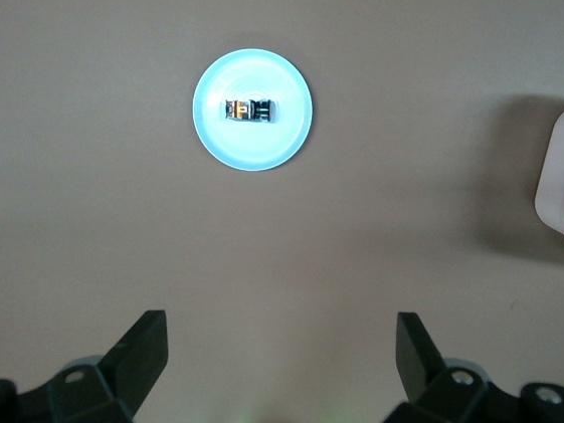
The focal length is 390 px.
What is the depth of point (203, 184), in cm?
63.8
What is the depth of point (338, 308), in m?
0.66
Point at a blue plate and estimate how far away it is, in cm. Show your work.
Location: (246, 73)
Opposite edges: (252, 49), (252, 170)
Size in pixels = 170 - 49 = 121 px
True size: about 18.5 cm
Depth = focal length * true size / size in pixels = 390 * 18.5 / 121 = 59.6 cm
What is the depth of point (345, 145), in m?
0.62
